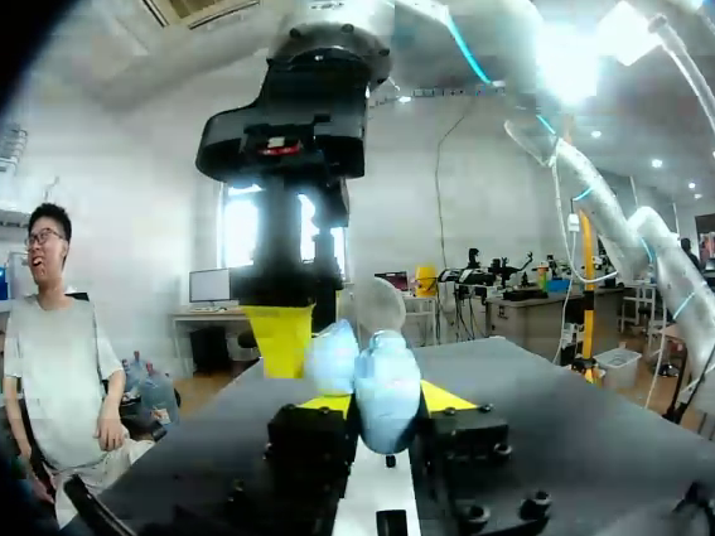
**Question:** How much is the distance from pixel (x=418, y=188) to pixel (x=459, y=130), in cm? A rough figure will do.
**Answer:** 93

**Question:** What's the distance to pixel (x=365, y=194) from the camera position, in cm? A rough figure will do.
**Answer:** 280

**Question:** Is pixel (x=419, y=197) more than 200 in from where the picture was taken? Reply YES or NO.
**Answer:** NO

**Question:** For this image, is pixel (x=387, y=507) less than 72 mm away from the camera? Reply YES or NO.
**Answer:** NO

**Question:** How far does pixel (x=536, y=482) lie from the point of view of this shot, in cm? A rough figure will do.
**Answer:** 14

